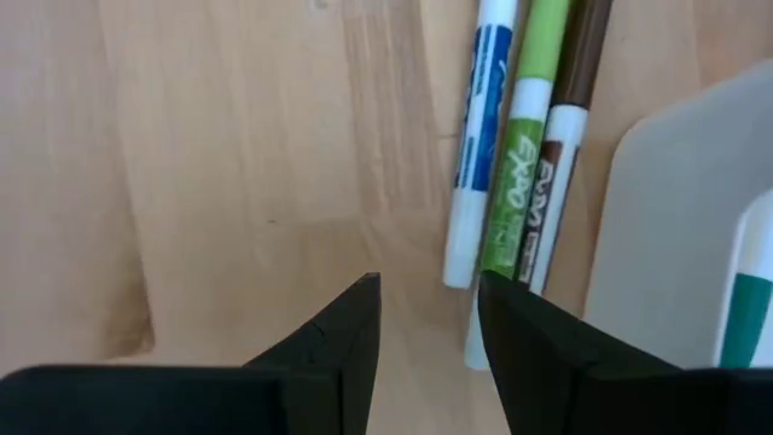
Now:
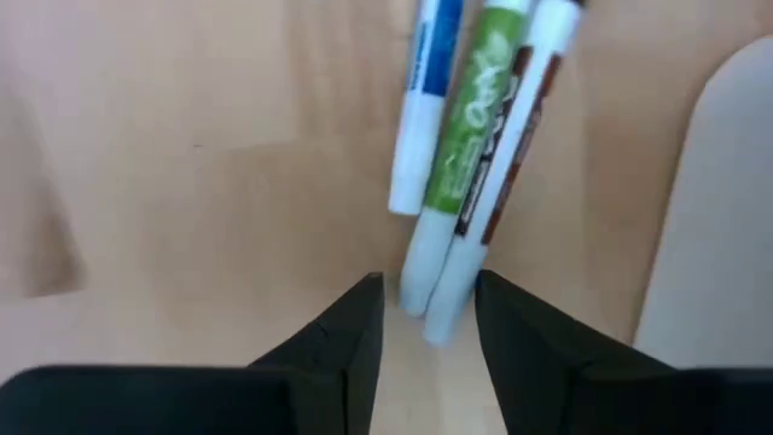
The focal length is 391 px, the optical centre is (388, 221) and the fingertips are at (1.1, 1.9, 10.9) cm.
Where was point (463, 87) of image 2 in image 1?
[502, 178]
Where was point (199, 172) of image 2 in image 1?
[272, 244]
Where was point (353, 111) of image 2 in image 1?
[404, 195]
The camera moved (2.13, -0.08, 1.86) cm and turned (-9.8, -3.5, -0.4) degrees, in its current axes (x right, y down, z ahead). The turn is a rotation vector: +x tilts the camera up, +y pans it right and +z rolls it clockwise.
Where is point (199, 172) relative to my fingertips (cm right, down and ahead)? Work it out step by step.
In image 1: (272, 244)
Lens distortion: small
With the camera's turn undone = (272, 244) rotated by (9.8, 3.5, 0.4) degrees = (297, 176)
Parallax in x = 297 - 199 = 98 px
Pixels from centre = 297 - 388 = -91 px
Depth = (focal length * move right - pixels from centre * move ahead) / parallax = (391 * 2.13 - (-91) * 1.86) / 98 = (832.83 - (-169.26)) / 98 = 1002.09 / 98 = 10.2 cm
Right of the camera = (x - centre x) * depth / focal length = (199 - 388) * 10.2 / 391 = -4.9 cm
Down from the camera = (y - centre y) * depth / focal length = (172 - 221) * 10.2 / 391 = -1.3 cm
Offset = (right, down, depth) - fingertips = (-4.9, -1.3, 10.2) - (1.1, 1.9, 10.9) = (-6.0, -3.2, -0.7) cm
Is that point where the fingertips would close? no
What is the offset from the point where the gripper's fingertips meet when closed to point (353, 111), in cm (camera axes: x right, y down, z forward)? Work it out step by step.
In image 1: (404, 195)
Lens distortion: small
With the camera's turn undone = (404, 195) rotated by (9.8, 3.5, 0.4) degrees = (429, 126)
Parallax in x = 429 - 353 = 76 px
Pixels from centre = 429 - 388 = 41 px
Depth = (focal length * move right - pixels from centre * move ahead) / parallax = (391 * 2.13 - 41 * 1.86) / 76 = (832.83 - 76.26) / 76 = 756.57 / 76 = 10.0 cm
Right of the camera = (x - centre x) * depth / focal length = (353 - 388) * 10.0 / 391 = -0.9 cm
Down from the camera = (y - centre y) * depth / focal length = (111 - 221) * 10.0 / 391 = -2.8 cm
Offset = (right, down, depth) - fingertips = (-0.9, -2.8, 10.0) - (1.1, 1.9, 10.9) = (-2.0, -4.7, -0.9) cm
Is that point where the fingertips would close? no
